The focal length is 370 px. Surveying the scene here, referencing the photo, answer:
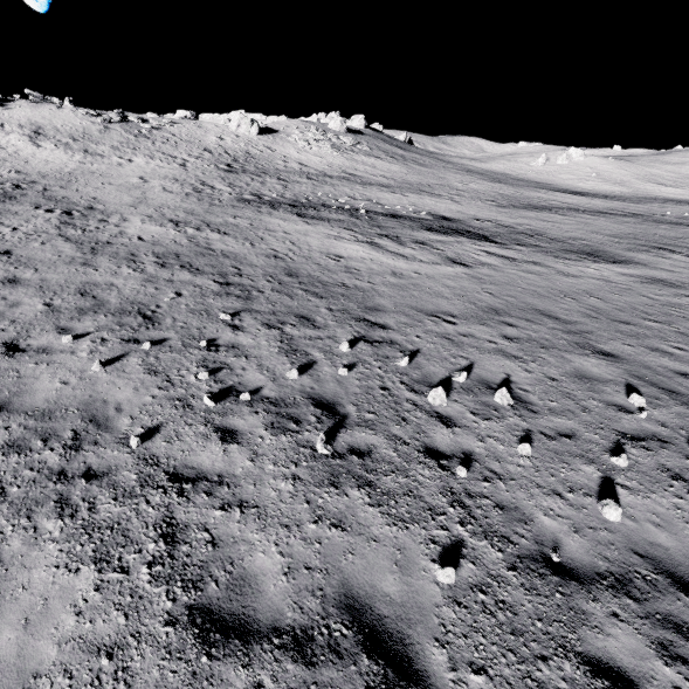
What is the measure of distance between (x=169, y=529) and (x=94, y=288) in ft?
30.8

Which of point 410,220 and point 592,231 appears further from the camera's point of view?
point 592,231

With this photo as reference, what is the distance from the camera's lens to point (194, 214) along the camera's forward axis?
21.1 meters

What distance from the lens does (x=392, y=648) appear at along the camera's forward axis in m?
3.97

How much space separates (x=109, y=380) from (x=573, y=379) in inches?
412

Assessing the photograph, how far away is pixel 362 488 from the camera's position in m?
5.75

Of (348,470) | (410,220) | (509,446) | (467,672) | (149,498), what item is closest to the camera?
(467,672)

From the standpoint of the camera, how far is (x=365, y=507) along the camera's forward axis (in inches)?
215

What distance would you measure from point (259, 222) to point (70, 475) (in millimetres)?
17802

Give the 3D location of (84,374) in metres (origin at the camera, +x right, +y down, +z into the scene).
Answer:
(-5.39, 0.63, 7.60)

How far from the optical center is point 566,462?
6.66m

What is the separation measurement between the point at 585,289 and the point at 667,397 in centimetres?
785

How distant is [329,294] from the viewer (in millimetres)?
12678

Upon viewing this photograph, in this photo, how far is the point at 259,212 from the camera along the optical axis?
77.2ft

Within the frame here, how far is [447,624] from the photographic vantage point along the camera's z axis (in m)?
4.23

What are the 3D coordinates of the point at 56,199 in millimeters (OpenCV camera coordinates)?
(-16548, -8335, 21087)

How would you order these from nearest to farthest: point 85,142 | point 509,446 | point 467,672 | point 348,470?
point 467,672, point 348,470, point 509,446, point 85,142

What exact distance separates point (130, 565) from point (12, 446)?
3237 millimetres

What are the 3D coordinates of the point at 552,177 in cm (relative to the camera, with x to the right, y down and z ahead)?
(3953, -3185, 7252)

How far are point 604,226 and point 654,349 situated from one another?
23.4m

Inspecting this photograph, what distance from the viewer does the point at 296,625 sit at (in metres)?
4.07

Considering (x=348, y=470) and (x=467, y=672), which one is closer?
(x=467, y=672)

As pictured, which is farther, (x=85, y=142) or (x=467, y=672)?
(x=85, y=142)
